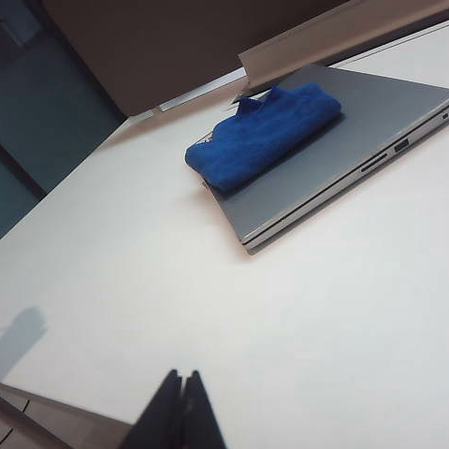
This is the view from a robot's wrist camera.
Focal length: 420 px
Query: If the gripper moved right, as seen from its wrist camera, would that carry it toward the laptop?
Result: Yes.
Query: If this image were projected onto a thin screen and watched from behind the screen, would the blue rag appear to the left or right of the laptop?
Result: Right.
